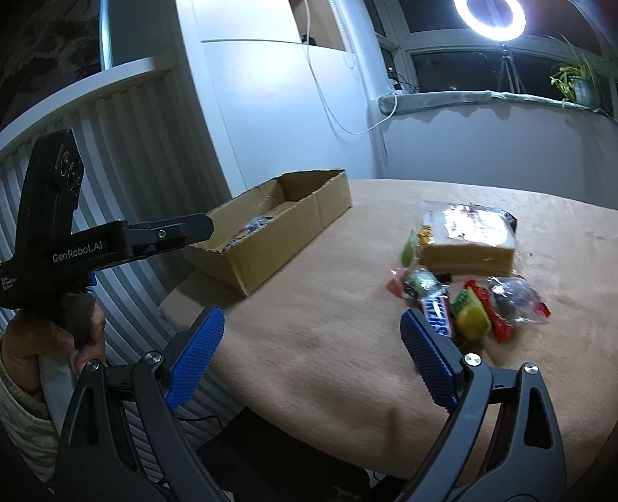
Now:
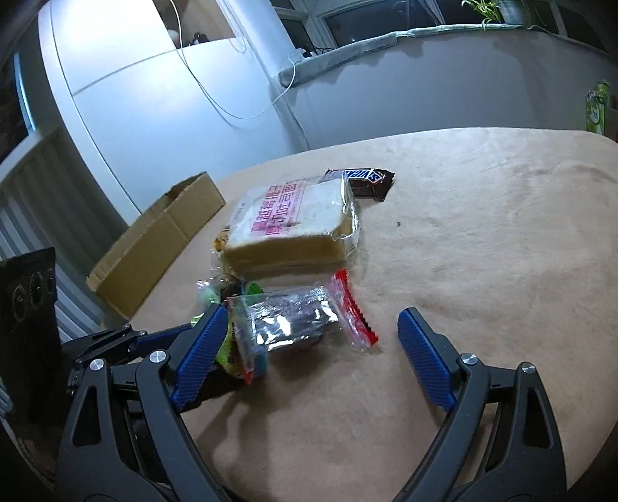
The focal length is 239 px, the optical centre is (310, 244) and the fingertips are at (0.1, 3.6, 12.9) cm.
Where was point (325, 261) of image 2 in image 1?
[498, 269]
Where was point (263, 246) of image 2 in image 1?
[461, 249]
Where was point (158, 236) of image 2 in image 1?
[302, 217]
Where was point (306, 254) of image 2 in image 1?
[489, 261]
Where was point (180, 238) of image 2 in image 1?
[317, 226]
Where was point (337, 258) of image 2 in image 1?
[507, 269]
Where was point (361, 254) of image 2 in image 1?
[514, 268]
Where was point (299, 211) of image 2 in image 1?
[482, 229]
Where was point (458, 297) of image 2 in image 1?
[575, 299]
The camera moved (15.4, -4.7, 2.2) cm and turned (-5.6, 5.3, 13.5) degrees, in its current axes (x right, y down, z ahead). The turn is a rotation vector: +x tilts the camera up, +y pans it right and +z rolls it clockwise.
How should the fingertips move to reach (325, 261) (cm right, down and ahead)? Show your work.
Same point in image 1: (498, 269)
Lens distortion: too large to triangulate
Depth ~ 16.7 cm
Right of the camera = (x - centre x) * depth / focal length = (325 - 310) * 16.7 / 239 = 1.0 cm
Down from the camera = (y - centre y) * depth / focal length = (261 - 244) * 16.7 / 239 = 1.2 cm
From the fingertips = (right, down, depth) - fingertips = (1.0, 1.2, 16.7) - (0.1, 3.6, 12.9) = (0.9, -2.4, 3.8) cm
Would the fingertips close on that exact spot? no
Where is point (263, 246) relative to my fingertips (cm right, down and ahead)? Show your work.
Same point in image 1: (461, 249)
Lens distortion: too large to triangulate
Depth ~ 17.5 cm
Right of the camera = (x - centre x) * depth / focal length = (263 - 310) * 17.5 / 239 = -3.4 cm
Down from the camera = (y - centre y) * depth / focal length = (246 - 244) * 17.5 / 239 = 0.1 cm
From the fingertips = (right, down, depth) - fingertips = (-3.4, 0.1, 17.5) - (0.1, 3.6, 12.9) = (-3.5, -3.5, 4.6) cm
Would the fingertips close on that exact spot? no
